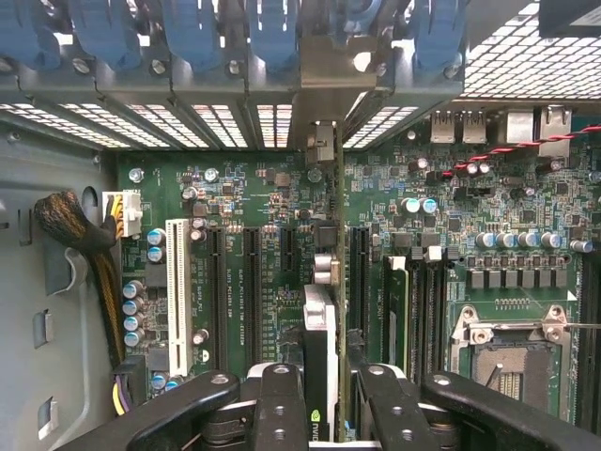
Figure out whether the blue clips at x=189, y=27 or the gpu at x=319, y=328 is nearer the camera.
blue clips
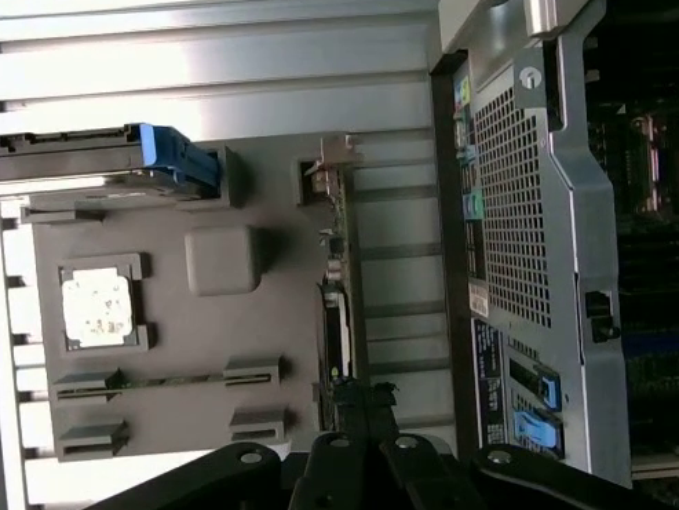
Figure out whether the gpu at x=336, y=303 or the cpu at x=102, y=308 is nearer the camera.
gpu
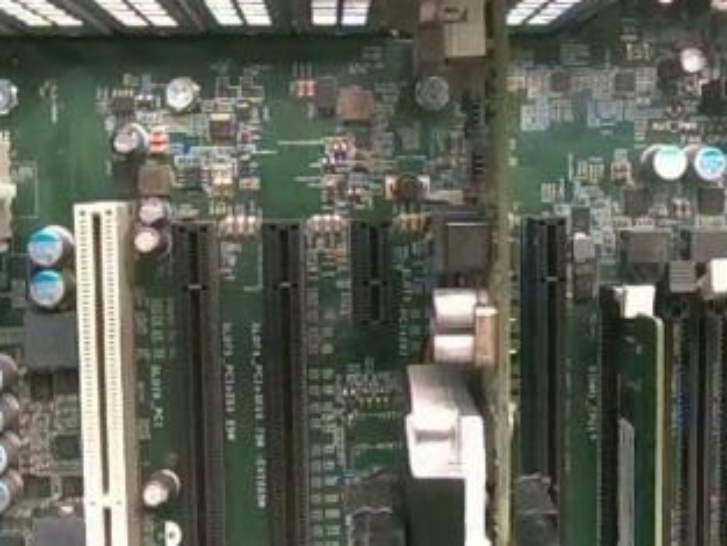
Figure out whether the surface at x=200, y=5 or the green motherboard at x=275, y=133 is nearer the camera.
surface at x=200, y=5
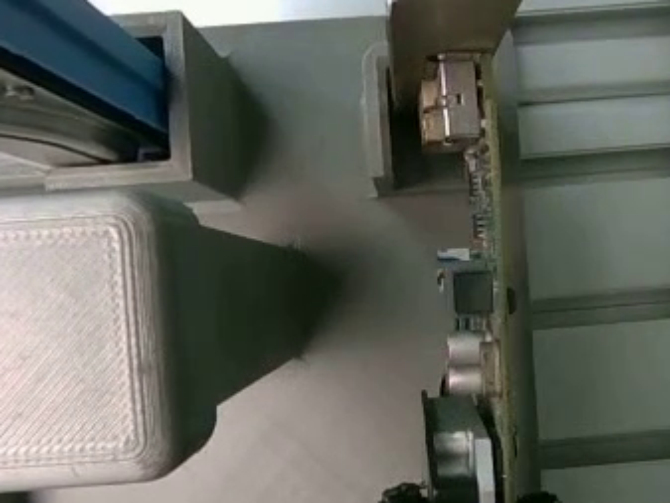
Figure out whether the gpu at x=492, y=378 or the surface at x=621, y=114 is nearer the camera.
gpu at x=492, y=378
